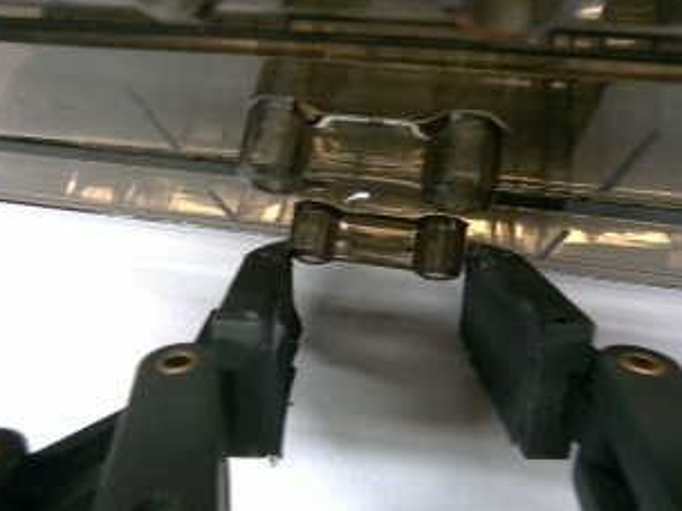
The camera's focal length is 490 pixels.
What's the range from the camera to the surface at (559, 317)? That's 67 millimetres.
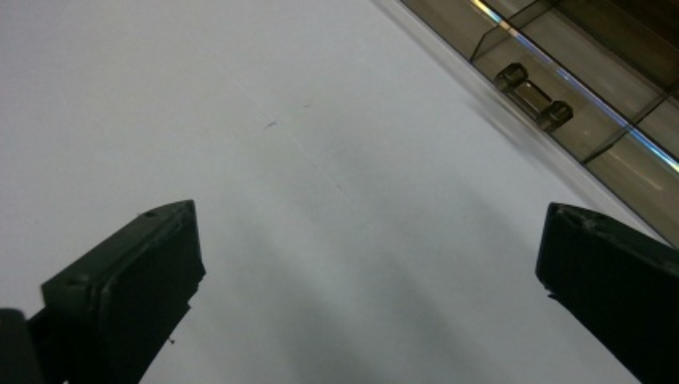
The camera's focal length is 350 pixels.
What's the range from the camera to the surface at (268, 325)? That's 127 millimetres.
